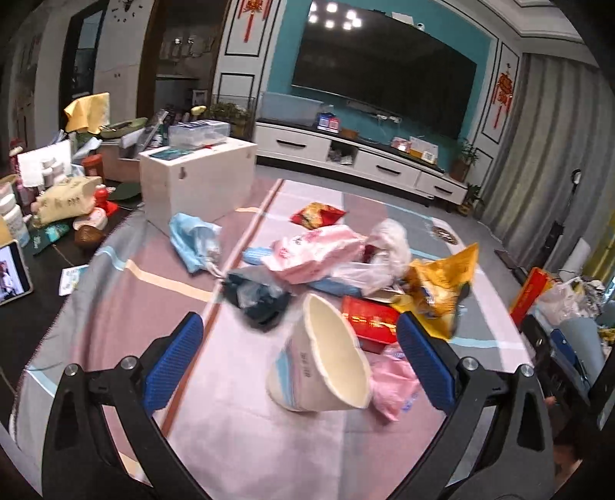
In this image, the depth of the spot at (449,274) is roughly 0.258 m.
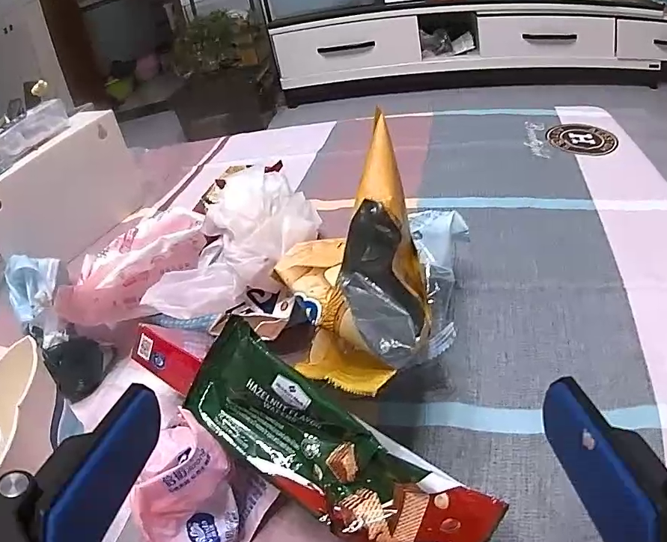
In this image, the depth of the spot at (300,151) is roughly 0.519 m.
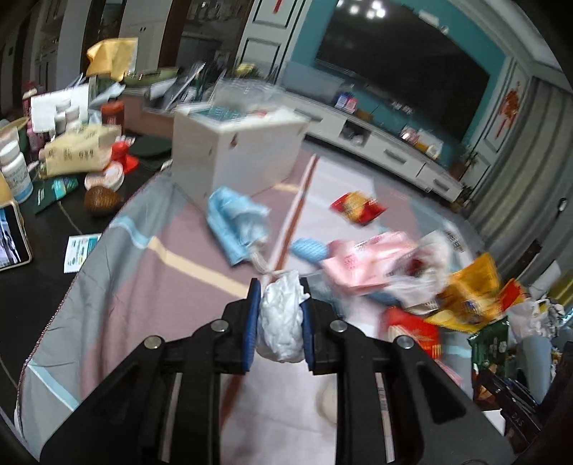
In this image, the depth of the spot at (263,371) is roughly 0.162 m.
